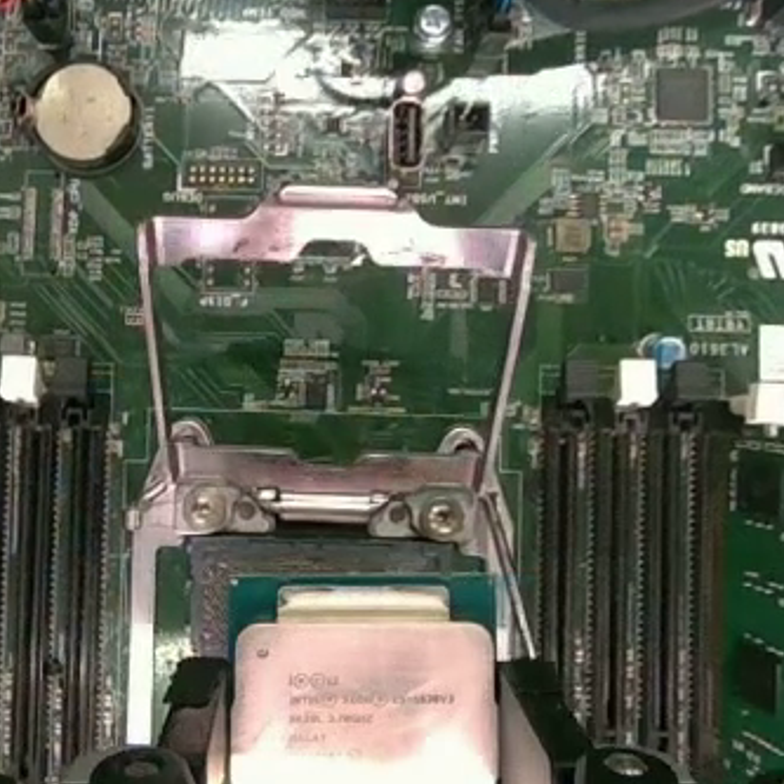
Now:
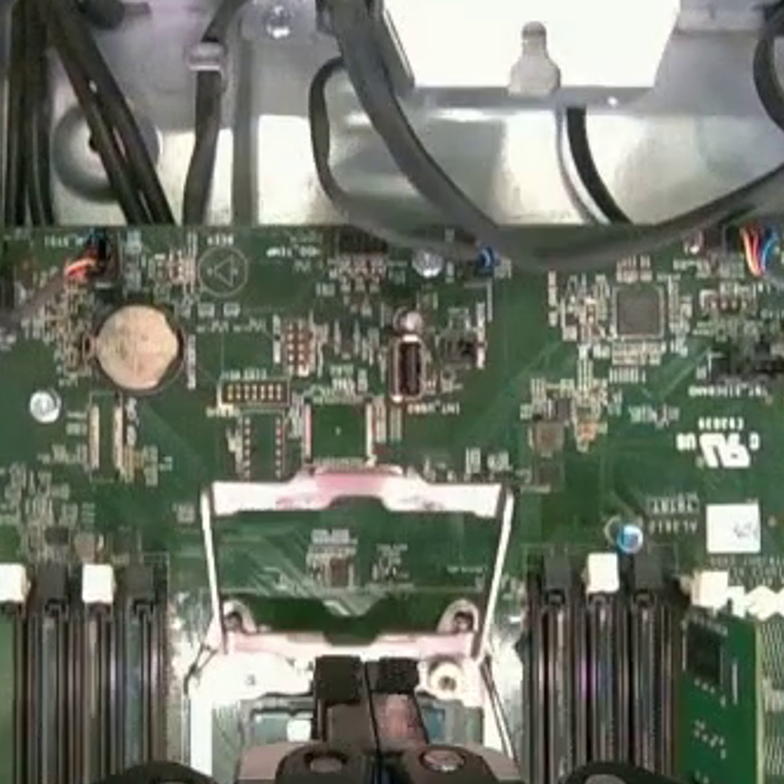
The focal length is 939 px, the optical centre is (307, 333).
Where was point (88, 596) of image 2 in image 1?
[7, 394]
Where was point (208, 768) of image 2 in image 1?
[150, 622]
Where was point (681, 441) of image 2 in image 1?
[731, 247]
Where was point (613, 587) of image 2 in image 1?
[649, 400]
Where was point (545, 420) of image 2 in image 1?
[568, 216]
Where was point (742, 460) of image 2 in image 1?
out of view
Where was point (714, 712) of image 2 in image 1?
[772, 554]
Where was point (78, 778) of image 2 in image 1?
out of view
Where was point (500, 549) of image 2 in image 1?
[511, 363]
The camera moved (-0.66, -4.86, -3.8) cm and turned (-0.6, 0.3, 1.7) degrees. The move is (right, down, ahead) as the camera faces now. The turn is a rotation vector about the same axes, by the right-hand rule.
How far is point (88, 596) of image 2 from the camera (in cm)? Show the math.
Same point in image 1: (7, 394)
Lens distortion: small
With the camera's turn undone = (7, 394) rotated by (0.6, -0.3, -1.7) degrees = (4, 393)
Disparity in y = 393 - 596 = -203 px
Pixels from centre = 393 - 333 = 60 px
Depth = (focal length * move down - pixels from centre * move ahead) / disparity = (939 * (-4.86) - 60 * (-3.8)) / (-203) = (-4563.54 - (-228)) / (-203) = -4335.54 / (-203) = 21.4 cm
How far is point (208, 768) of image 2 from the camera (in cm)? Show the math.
Same point in image 1: (150, 622)
Lens distortion: small
With the camera's turn undone = (150, 622) rotated by (0.6, -0.3, -1.7) degrees = (154, 616)
Disparity in y = 616 - 768 = -152 px
Pixels from centre = 616 - 333 = 283 px
Depth = (focal length * move down - pixels from centre * move ahead) / disparity = (939 * (-4.86) - 283 * (-3.8)) / (-152) = (-4563.54 - (-1075.4)) / (-152) = -3488.14 / (-152) = 22.9 cm
